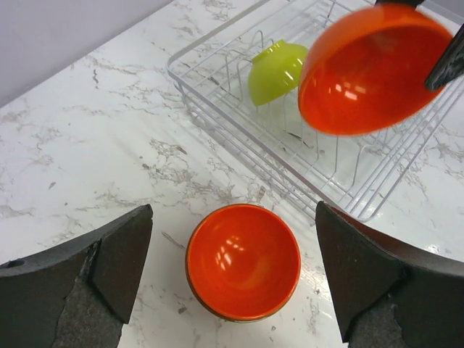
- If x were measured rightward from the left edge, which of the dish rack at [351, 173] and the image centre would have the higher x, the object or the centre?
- the object
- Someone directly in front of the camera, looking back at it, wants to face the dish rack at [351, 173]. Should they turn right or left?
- left
